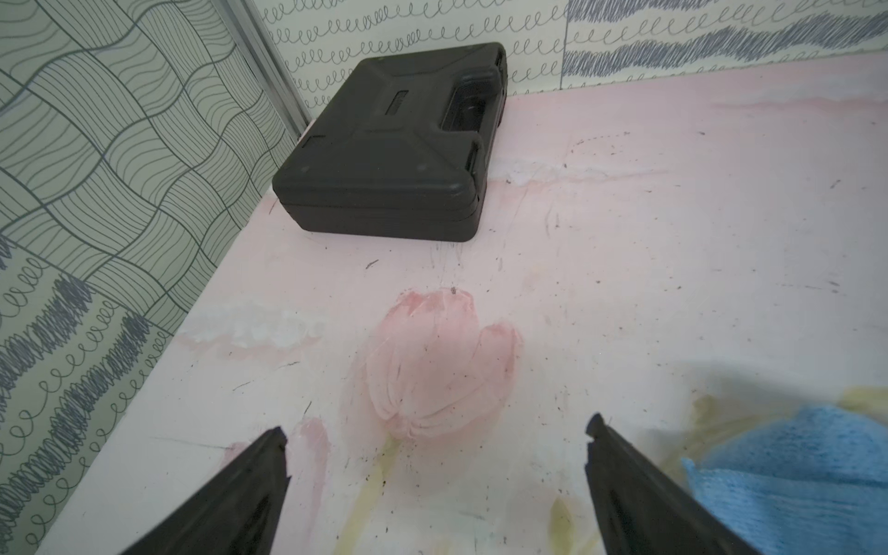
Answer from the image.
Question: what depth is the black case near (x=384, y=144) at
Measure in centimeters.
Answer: It's roughly 27.0cm from the lens.

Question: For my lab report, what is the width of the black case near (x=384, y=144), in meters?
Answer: 0.188m or so.

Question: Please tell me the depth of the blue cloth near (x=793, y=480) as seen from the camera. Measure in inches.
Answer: The camera is 4.9in from the blue cloth near (x=793, y=480).

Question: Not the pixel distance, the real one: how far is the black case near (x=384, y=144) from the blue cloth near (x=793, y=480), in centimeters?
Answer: About 30.0cm apart.

